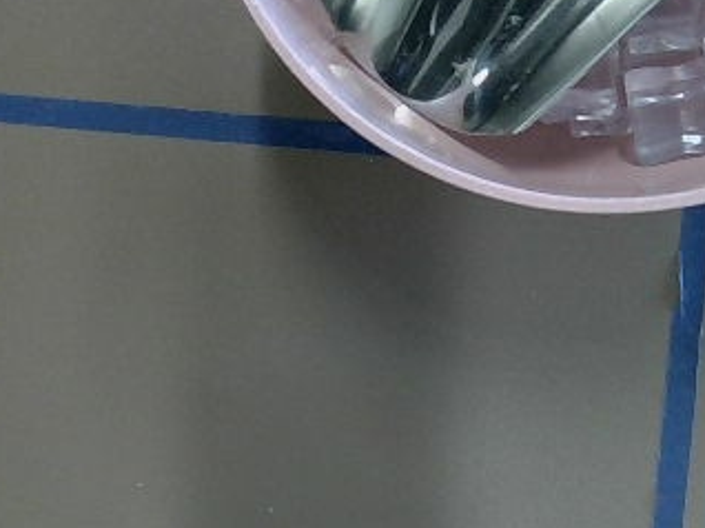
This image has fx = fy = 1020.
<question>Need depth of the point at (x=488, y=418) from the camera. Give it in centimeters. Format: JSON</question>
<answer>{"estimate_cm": 34.3}</answer>
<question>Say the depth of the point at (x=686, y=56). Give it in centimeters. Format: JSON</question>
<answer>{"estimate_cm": 28.2}</answer>
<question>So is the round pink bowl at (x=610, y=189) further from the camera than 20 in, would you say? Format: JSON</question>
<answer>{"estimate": false}</answer>
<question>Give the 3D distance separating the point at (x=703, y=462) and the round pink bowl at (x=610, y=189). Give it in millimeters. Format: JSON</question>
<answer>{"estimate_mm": 125}</answer>
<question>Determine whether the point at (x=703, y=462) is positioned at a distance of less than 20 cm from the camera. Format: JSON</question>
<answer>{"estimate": false}</answer>
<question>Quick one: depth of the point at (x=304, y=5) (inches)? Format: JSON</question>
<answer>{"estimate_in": 10.7}</answer>
